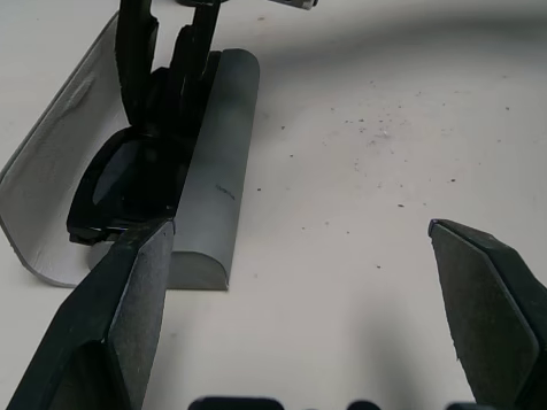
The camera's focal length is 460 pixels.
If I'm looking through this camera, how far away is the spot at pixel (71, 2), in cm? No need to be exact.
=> It's roughly 41 centimetres from the lens.
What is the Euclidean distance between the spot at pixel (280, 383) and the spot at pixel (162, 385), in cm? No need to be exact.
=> About 4 centimetres.
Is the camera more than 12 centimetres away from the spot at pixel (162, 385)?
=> yes
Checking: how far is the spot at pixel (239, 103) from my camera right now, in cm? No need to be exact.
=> Maybe 23 centimetres.
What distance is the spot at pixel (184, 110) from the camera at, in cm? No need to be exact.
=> The camera is 21 centimetres from the spot at pixel (184, 110).
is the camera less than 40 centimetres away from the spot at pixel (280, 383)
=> yes
